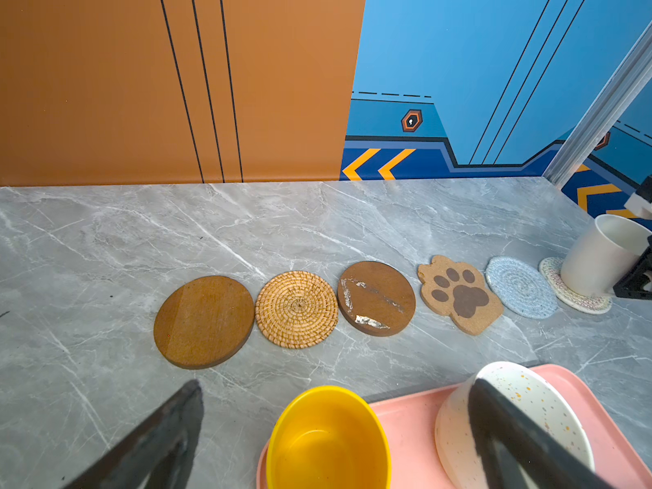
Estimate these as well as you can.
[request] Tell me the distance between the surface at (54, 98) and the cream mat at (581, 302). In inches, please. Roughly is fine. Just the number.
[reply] 33
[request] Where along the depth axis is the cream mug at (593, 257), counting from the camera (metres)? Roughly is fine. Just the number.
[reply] 0.38
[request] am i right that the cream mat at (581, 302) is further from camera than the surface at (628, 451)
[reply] yes
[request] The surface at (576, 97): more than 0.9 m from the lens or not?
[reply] no
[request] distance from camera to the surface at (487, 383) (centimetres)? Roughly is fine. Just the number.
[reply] 9
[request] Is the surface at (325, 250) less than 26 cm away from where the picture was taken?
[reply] no
